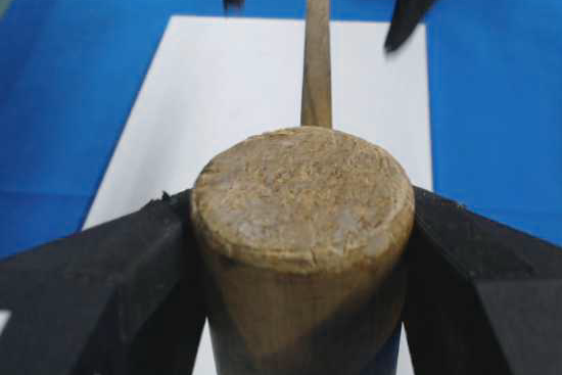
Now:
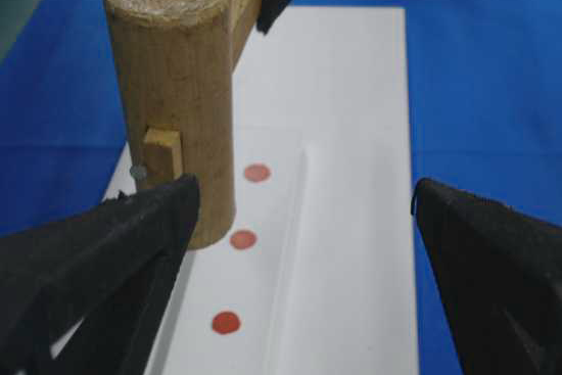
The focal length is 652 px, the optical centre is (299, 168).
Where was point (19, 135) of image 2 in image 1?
out of view
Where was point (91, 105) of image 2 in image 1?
[60, 140]
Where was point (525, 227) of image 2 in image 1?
on the gripper
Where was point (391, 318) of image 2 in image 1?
out of view
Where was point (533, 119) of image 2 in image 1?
out of view
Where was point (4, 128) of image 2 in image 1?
out of view
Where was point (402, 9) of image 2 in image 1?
[422, 24]
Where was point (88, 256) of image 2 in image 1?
on the gripper
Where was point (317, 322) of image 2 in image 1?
out of view
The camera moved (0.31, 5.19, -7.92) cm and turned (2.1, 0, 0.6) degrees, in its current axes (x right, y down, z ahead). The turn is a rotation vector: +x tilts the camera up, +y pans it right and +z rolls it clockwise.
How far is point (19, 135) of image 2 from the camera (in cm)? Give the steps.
Match in image 1: out of view, so can't triangulate
Depth by eye ≈ 52.7 cm
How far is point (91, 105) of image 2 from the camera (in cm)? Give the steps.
Match in image 1: (60, 140)
Lens distortion: small
Without the rotation = (60, 140) rotated by (-2.1, 0, -0.6) degrees = (60, 166)
Shift in y = 166 - 105 = 61 px
Pixels from centre = 166 - 168 = -2 px
Depth = (focal length * move down - pixels from centre * move ahead) / shift = (652 * 5.19 - (-2) * (-7.92)) / 61 = (3383.88 - 15.84) / 61 = 3368.04 / 61 = 55.2 cm
